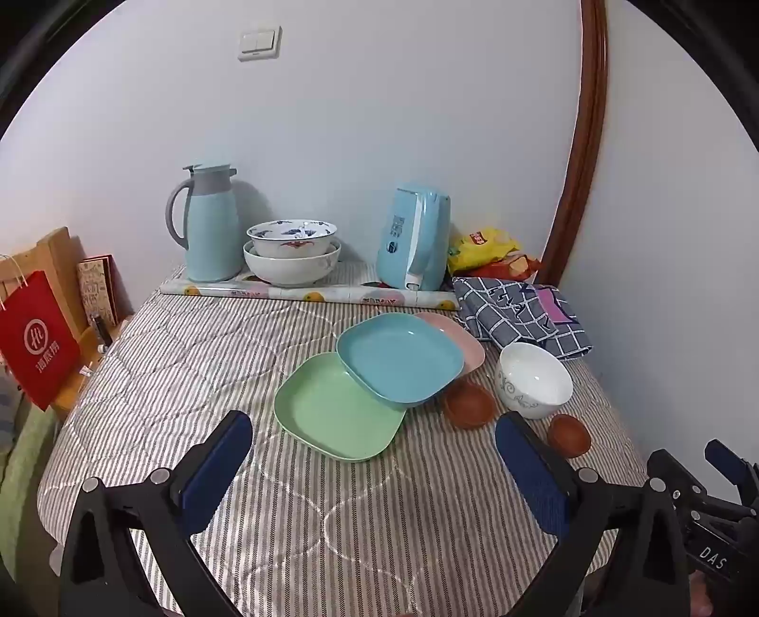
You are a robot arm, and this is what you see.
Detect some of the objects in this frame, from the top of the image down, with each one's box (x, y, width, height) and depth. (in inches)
- light blue thermos jug: [166, 164, 77, 118]; 19.1 in
- light blue electric kettle: [377, 185, 74, 105]; 20.1 in
- white bowl: [247, 219, 90, 40]; 23.6 in
- yellow snack bag: [447, 227, 74, 47]; 23.3 in
- white bowl: [243, 240, 98, 47]; 19.1 in
- checkered cloth: [453, 277, 139, 83]; 18.8 in
- pink plate: [416, 312, 69, 64]; 17.0 in
- blue square plate: [336, 313, 128, 94]; 14.6 in
- white bowl: [496, 342, 77, 77]; 15.3 in
- green square plate: [274, 352, 132, 110]; 13.4 in
- small brown bowl: [443, 379, 54, 51]; 14.2 in
- small brown bowl: [547, 414, 45, 45]; 12.5 in

